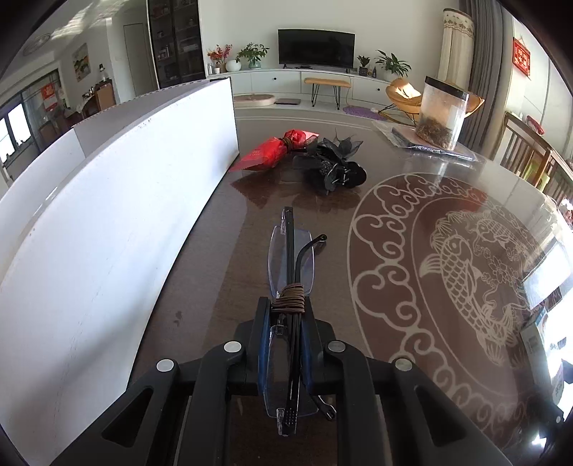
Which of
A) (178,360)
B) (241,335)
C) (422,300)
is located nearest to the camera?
(241,335)

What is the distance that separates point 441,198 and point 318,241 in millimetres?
174

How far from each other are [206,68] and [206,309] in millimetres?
3139

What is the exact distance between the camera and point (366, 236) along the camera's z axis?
167 mm

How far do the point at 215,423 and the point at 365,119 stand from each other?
18.53 inches

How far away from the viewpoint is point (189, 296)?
13.7 cm

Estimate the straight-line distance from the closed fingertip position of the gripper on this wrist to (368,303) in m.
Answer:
0.057

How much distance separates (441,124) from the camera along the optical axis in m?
0.262

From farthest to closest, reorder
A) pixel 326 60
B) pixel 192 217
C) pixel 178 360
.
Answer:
pixel 326 60, pixel 192 217, pixel 178 360

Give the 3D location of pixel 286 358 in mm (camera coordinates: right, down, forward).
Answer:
(3, 61, 112)

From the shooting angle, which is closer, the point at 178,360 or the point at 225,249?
the point at 178,360

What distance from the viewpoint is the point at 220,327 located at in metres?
0.124

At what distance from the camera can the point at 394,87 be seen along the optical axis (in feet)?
4.574

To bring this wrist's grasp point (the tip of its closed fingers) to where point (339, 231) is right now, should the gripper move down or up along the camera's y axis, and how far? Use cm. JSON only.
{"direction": "up", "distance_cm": 4.8}

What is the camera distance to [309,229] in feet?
0.566

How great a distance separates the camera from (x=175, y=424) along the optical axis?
4.7 cm

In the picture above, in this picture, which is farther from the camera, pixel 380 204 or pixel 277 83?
pixel 277 83

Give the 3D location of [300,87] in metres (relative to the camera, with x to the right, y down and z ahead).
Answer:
(0.225, -1.857, 2.056)

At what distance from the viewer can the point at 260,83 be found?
2097 millimetres

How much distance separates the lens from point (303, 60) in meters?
1.911

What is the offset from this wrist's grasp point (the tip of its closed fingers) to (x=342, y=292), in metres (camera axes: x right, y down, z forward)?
(0.040, -0.006, 0.007)

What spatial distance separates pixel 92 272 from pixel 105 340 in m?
0.036

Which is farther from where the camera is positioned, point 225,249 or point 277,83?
point 277,83

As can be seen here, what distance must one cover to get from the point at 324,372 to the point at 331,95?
270.8 centimetres

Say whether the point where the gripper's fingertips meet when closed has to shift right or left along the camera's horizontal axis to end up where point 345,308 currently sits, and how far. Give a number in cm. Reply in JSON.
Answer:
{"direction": "right", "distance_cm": 4.1}

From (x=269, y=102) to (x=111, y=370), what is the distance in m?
2.536

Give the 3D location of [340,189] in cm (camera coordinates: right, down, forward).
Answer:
(5.8, -5.8, 20.7)
